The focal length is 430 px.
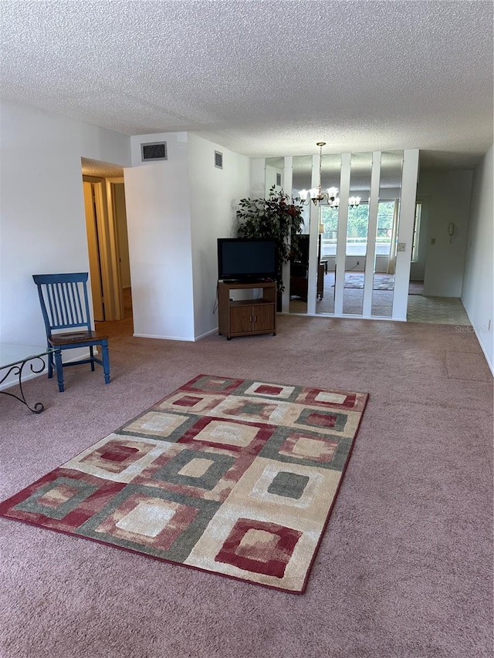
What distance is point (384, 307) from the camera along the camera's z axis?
22.5 ft

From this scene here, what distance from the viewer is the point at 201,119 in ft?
14.5

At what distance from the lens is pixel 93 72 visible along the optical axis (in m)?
3.11

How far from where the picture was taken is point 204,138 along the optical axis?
535 centimetres

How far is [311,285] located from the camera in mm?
7082

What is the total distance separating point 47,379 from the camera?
4.11m

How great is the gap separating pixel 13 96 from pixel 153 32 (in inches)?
72.8

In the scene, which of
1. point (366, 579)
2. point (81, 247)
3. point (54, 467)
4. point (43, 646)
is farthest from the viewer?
point (81, 247)

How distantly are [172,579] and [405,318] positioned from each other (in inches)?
226

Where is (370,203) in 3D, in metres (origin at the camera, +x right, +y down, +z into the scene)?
(1.89, -1.93, 6.58)

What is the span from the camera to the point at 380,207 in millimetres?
6543

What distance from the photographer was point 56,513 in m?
2.12

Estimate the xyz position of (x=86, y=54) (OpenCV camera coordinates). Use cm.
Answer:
(-104, -178, 279)

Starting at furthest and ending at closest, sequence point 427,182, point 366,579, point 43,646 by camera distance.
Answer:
point 427,182 → point 366,579 → point 43,646

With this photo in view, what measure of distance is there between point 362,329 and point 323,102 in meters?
3.20

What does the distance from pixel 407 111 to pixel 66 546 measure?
175 inches

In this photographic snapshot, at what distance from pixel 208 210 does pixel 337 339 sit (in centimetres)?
238

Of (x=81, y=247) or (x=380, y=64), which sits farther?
(x=81, y=247)

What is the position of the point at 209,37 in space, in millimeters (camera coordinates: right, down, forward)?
(-221, -1721, 2535)

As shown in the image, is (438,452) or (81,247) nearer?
(438,452)

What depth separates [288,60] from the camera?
2.88 m

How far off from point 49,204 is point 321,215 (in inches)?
164

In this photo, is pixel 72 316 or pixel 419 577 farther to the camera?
pixel 72 316
